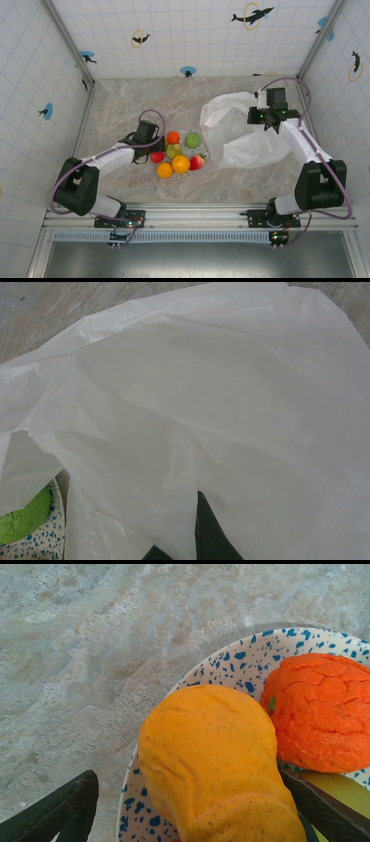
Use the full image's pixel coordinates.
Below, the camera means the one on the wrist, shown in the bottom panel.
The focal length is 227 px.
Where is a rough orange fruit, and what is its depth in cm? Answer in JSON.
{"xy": [324, 714], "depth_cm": 9.6}
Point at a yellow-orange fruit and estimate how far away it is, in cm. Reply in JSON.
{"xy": [208, 761], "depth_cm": 7.6}
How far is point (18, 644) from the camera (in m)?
0.14
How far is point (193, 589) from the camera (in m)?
0.16
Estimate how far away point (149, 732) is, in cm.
9.7
